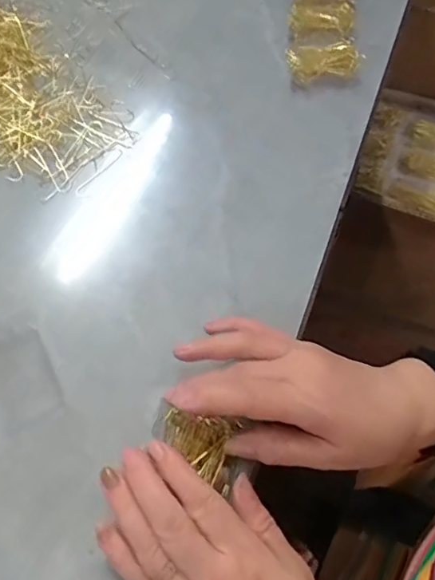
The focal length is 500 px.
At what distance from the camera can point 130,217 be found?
41.7 centimetres

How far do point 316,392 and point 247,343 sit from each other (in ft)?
0.17

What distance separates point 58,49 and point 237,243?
12.65 inches

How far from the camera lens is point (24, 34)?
51.3cm

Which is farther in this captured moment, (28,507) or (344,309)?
(344,309)

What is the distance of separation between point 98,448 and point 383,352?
609mm

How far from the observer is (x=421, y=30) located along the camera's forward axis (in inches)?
27.05

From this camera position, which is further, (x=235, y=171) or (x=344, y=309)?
(x=344, y=309)

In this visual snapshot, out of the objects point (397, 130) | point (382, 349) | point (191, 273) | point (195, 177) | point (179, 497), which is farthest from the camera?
point (382, 349)

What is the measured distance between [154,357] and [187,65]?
33.0 centimetres

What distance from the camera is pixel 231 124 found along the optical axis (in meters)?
0.48

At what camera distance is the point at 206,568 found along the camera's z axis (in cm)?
28.2

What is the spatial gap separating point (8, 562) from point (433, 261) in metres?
0.52

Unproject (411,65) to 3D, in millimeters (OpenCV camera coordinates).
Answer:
(296, -343, 739)

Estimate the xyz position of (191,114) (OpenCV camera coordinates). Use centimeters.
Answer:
(-2.6, -17.7, 48.0)

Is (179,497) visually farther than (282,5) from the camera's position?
No

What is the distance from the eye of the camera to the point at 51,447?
33.6 centimetres

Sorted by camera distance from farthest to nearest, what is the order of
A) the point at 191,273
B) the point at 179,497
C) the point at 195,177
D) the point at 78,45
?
the point at 78,45 > the point at 195,177 > the point at 191,273 > the point at 179,497

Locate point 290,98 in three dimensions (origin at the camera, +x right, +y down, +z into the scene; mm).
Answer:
(75, -197, 496)

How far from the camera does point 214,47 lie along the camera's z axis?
0.54 metres

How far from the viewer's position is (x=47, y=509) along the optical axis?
32.2 centimetres

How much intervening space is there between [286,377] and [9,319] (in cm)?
21.4

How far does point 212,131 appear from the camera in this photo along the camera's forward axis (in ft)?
1.55
